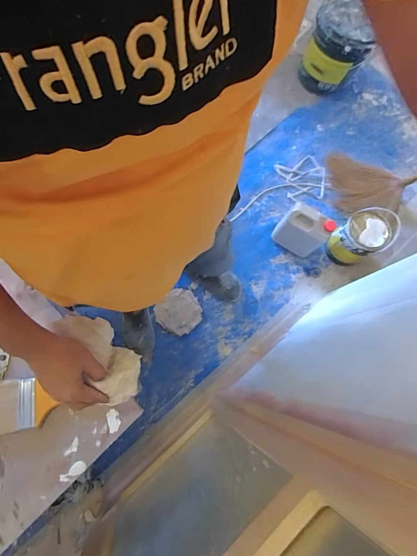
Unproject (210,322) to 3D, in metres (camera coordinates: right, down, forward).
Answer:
(0.000, 0.172, 1.314)

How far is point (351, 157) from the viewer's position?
161.8 cm

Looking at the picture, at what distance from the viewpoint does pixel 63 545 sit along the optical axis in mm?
1078

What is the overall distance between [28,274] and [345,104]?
176.9cm

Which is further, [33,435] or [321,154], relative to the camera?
[321,154]

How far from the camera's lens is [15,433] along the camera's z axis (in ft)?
2.035

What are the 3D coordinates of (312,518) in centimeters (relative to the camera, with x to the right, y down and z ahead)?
(11.1, 26.6, 39.4)

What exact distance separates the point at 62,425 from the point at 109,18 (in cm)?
68.6

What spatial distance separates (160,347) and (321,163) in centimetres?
108.1

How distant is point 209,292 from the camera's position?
1.335 meters

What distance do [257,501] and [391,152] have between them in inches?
63.04

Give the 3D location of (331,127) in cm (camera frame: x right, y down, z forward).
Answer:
(58.3, -73.4, 166.4)

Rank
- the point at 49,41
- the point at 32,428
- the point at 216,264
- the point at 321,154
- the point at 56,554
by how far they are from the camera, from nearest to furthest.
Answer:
1. the point at 49,41
2. the point at 32,428
3. the point at 216,264
4. the point at 56,554
5. the point at 321,154

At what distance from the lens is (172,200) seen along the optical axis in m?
0.271

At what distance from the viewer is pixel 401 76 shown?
0.253m

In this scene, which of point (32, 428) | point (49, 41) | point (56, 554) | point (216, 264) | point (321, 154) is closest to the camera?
point (49, 41)

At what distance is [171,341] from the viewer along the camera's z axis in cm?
127.7

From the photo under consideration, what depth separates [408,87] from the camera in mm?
252

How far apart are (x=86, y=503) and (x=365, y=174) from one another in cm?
170.7

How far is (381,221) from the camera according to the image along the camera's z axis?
1293mm

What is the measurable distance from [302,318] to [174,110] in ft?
4.156

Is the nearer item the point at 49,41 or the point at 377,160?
the point at 49,41
